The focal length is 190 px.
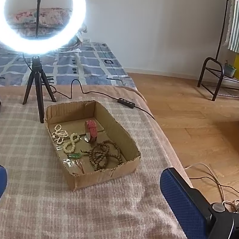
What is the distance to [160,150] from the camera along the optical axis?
0.516 metres

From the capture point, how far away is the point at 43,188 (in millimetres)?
355

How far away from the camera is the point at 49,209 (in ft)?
1.041

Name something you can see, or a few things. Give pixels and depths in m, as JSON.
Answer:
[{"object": "red watch", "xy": [91, 130], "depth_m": 0.464}]

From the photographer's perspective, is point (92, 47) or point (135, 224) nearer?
point (135, 224)

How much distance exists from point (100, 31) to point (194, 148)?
4.415 feet

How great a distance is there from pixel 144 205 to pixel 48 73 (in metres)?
0.812

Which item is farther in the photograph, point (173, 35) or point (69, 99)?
point (173, 35)

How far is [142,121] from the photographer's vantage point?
62.5 centimetres

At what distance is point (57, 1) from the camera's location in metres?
1.369

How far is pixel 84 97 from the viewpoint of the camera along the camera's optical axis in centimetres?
70.2

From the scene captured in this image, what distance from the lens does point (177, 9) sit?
65.53 inches

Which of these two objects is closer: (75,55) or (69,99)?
(69,99)

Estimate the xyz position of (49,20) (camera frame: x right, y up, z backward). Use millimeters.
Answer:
(-451, 678, -1057)

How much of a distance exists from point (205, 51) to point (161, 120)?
4.385 feet

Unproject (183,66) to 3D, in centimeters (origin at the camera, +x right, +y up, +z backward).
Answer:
(79.2, 61.2, -207.5)

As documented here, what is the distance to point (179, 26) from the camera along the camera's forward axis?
1.781 meters

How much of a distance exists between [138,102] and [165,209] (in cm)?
46.5
